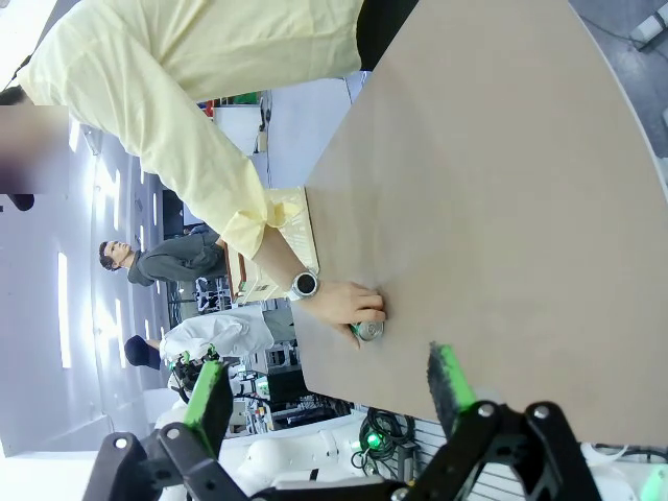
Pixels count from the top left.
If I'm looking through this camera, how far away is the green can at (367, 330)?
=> 679 millimetres
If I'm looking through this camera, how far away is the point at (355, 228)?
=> 756 millimetres
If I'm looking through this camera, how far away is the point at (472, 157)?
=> 421 millimetres
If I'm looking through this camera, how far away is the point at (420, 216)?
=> 540 millimetres
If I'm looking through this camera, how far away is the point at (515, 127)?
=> 351 millimetres
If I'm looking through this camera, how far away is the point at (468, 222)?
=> 443 millimetres
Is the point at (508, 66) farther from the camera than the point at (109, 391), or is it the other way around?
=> the point at (109, 391)
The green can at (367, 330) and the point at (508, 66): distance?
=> 497 millimetres
